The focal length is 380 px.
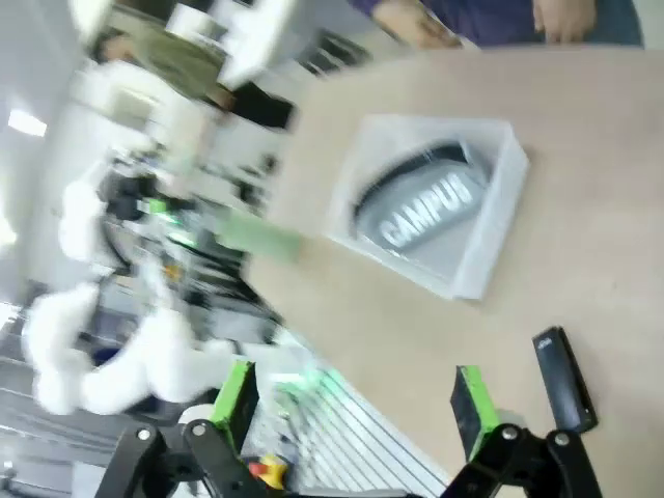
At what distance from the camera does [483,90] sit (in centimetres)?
48.9

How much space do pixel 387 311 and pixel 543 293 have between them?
28.1 cm

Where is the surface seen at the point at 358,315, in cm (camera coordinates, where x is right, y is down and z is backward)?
(5.9, 9.9, -67.7)

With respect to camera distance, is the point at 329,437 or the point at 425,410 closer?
the point at 425,410

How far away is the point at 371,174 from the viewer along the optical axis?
613 mm

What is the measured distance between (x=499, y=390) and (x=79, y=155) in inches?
173.22

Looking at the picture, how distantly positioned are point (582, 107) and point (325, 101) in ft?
2.30

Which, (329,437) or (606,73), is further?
(329,437)

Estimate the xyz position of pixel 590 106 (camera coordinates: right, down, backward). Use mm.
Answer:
(309, -180, -338)

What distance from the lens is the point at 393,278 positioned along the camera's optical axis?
0.61 m

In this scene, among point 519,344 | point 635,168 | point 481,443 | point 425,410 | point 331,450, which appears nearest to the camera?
point 481,443

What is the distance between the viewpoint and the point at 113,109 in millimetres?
3235

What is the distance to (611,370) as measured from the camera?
0.29m

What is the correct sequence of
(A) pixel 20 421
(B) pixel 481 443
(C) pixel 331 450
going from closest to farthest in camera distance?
(B) pixel 481 443, (C) pixel 331 450, (A) pixel 20 421

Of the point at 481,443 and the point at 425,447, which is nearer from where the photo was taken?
the point at 481,443

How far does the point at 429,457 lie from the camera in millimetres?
461

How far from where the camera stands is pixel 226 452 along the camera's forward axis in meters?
0.09

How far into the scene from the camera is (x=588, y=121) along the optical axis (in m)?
0.34

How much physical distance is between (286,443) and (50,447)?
273.5 cm

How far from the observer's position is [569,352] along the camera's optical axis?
12.73 inches

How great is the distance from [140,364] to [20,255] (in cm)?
395.1

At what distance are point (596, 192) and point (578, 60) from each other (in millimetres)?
178

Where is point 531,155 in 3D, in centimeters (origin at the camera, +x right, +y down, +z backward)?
(25.6, -13.2, -41.1)
